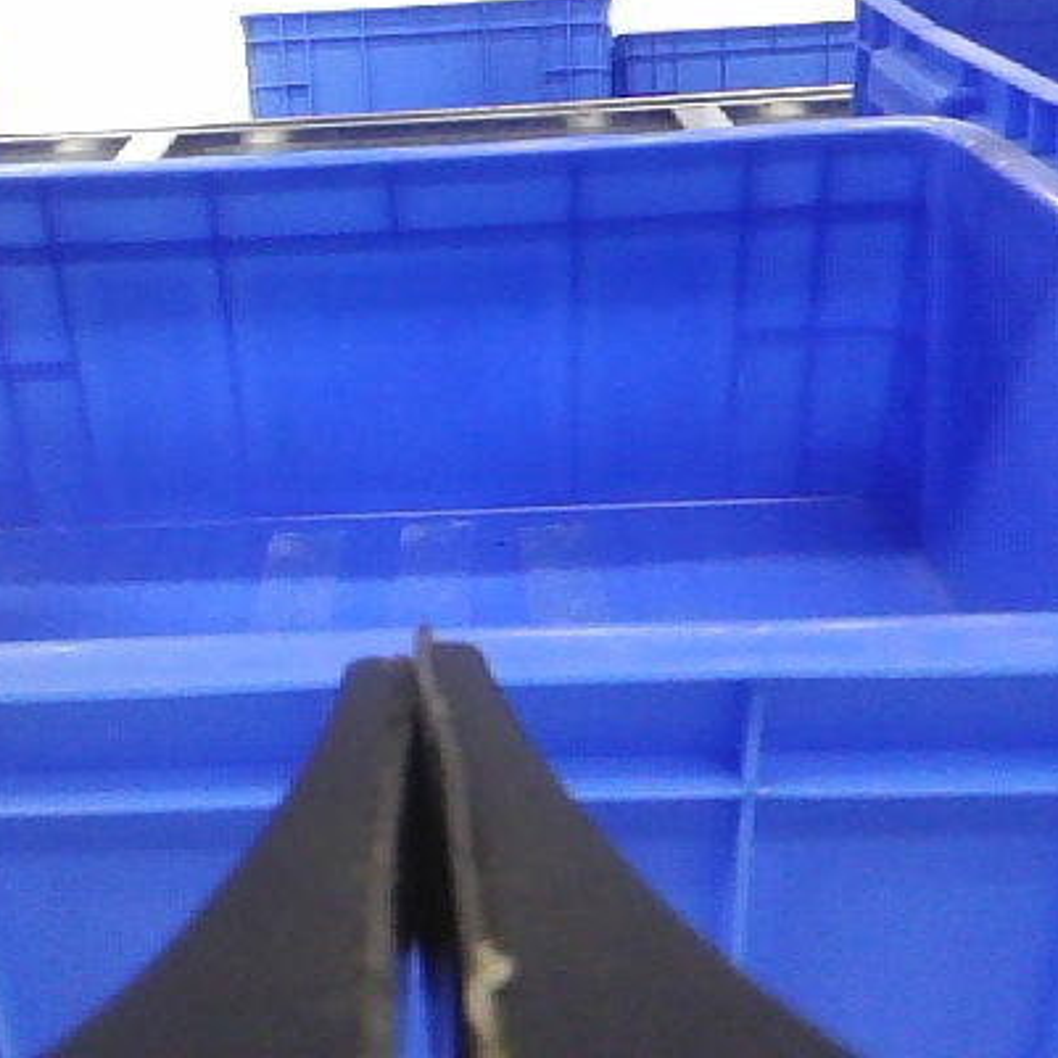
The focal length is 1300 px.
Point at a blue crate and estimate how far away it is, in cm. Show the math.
Location: (523, 48)
Edges: (249, 67), (609, 46)
Apparent span = √((609 − 249)² + (67 − 46)²) = 361 px
Actual span ≈ 41.6 cm
Depth = focal length × actual span ÷ apparent span = 1300 × 41.6 ÷ 361 = 149.8 cm
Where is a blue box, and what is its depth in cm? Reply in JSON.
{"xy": [758, 56], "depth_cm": 179.5}
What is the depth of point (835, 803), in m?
0.22
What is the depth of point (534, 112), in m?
1.17
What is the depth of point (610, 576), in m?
0.51
